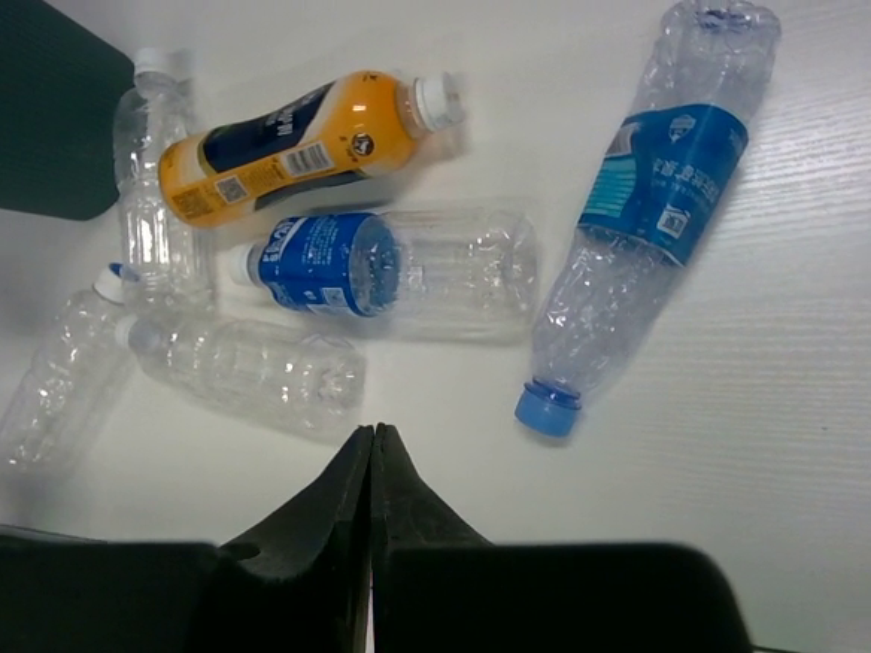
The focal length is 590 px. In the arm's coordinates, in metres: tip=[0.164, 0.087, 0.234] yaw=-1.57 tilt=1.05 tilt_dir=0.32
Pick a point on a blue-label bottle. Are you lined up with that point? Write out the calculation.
Blue-label bottle: at (651, 194)
Going straight down, the gripper lands at: (562, 423)
Gap right in the image ~ 0.053 m
Gap up in the image ~ 0.108 m
Image right, in the arm's axes = (cos(yaw), sin(yaw)) = (cos(-1.57), sin(-1.57)) = (0.001, -1.000)
Image up, in the arm's axes = (-sin(yaw), cos(yaw)) = (1.000, 0.001)
Move = gap right * image right + gap up * image up = 0.053 * (0.001, -1.000) + 0.108 * (1.000, 0.001) = (0.108, -0.053) m
Goal = tip + move = (0.164, 0.087) + (0.108, -0.053) = (0.272, 0.034) m
Length of the move = sqrt(0.108**2 + (-0.053)**2) = 0.120 m
Lined up (within 0.02 m)? 0.120 >= 0.02, so no
